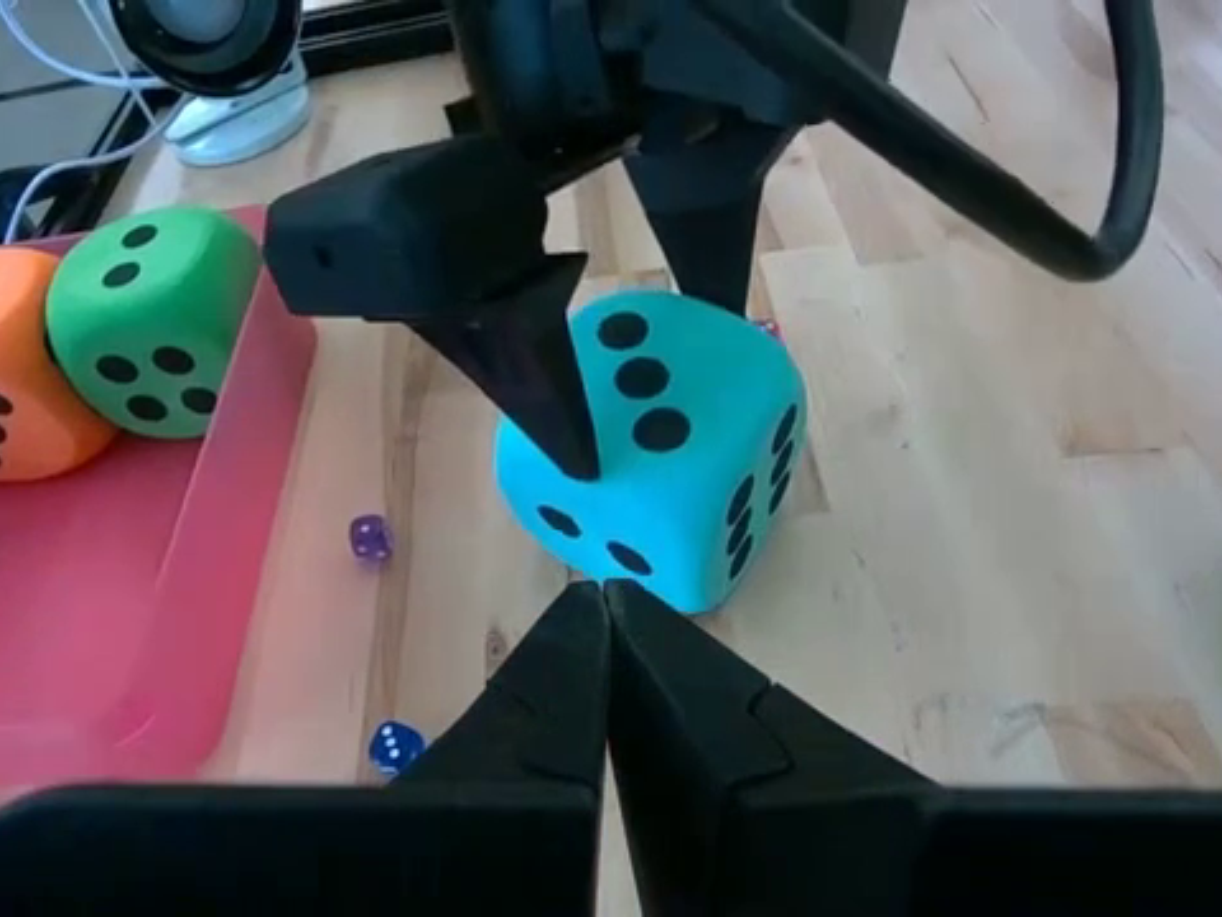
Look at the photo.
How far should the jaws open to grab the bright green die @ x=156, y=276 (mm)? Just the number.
79

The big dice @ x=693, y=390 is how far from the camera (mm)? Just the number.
251

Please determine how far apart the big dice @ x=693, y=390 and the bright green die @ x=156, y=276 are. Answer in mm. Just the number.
228

